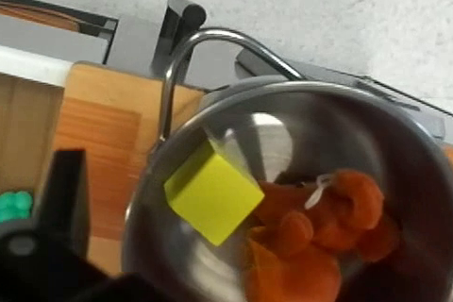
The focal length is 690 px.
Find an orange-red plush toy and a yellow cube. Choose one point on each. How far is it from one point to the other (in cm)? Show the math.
Orange-red plush toy: at (335, 215), depth ≈ 29.0 cm
Yellow cube: at (213, 194), depth ≈ 29.5 cm
Offset in the image plane ≈ 5.1 cm
Depth offset = 29.5 − 29.0 = 0.5 cm
Total distance = √(offset in the image plane² + depth offset²) = √(5.1² + 0.5²) = 5.1 cm
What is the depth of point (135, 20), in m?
0.885
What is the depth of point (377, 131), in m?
0.273
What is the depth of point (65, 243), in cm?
11.7
